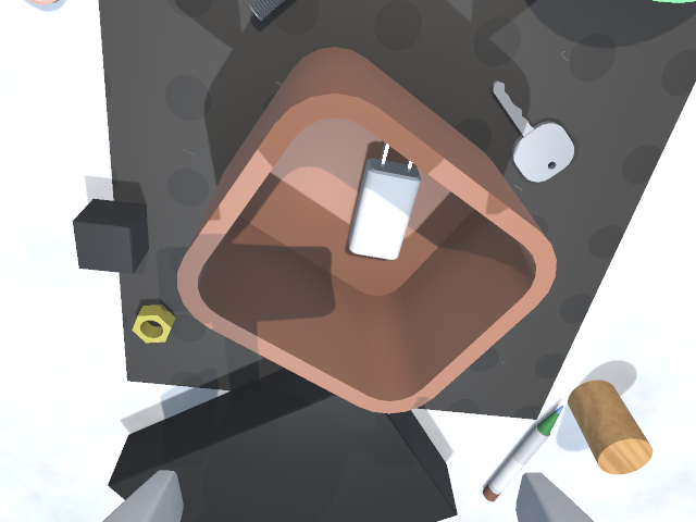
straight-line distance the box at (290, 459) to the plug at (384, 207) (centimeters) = 16.4
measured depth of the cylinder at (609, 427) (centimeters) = 31.6
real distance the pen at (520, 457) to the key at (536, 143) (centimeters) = 22.3
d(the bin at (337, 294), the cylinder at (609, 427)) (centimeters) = 18.1
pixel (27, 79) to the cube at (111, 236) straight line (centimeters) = 7.9
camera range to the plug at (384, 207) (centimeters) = 25.6
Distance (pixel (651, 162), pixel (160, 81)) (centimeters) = 24.2
